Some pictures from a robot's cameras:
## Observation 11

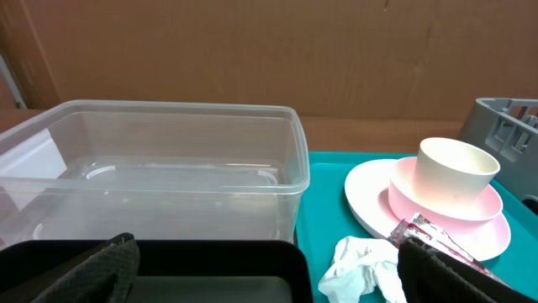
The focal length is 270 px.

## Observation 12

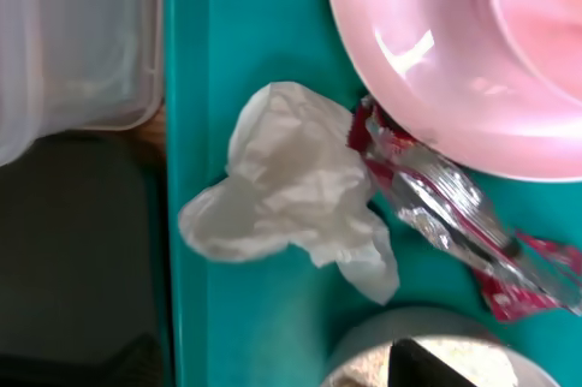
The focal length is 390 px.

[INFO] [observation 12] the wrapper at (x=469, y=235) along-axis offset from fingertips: 5.2 cm
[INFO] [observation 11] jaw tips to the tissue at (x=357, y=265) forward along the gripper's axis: 9.0 cm
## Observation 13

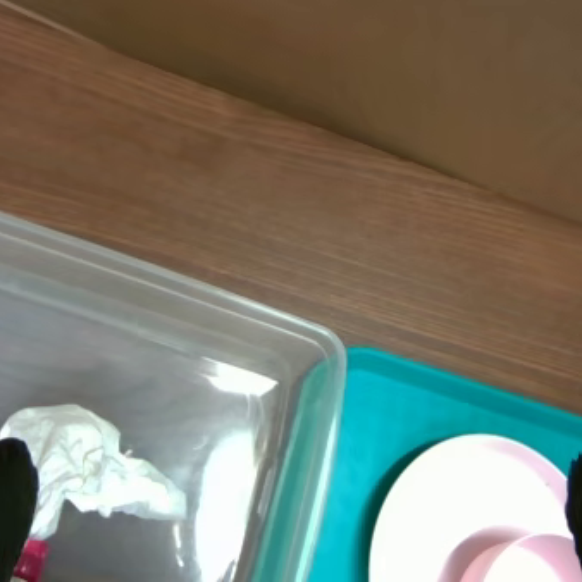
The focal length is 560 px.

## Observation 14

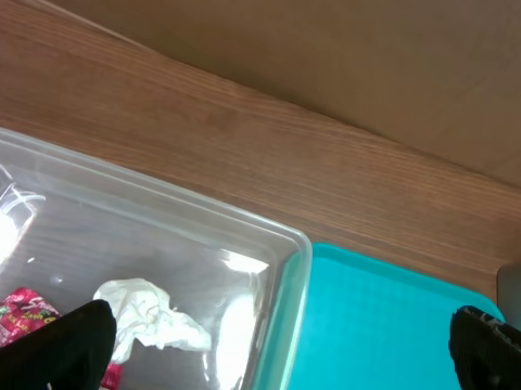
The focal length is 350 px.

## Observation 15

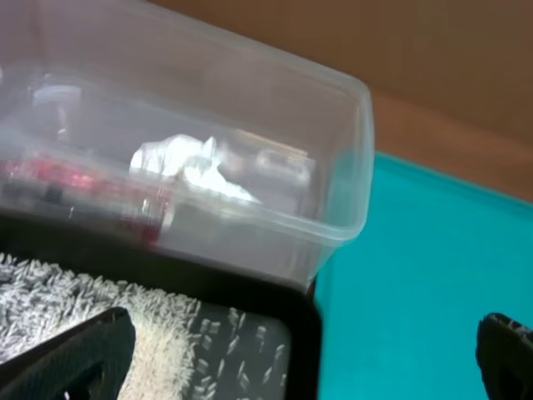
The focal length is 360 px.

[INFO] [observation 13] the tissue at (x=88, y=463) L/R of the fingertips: left
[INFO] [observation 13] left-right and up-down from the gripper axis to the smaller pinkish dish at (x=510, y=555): 15.2 cm right, then 29.4 cm down
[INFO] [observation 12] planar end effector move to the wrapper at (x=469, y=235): 7.0 cm right, then 0.5 cm up
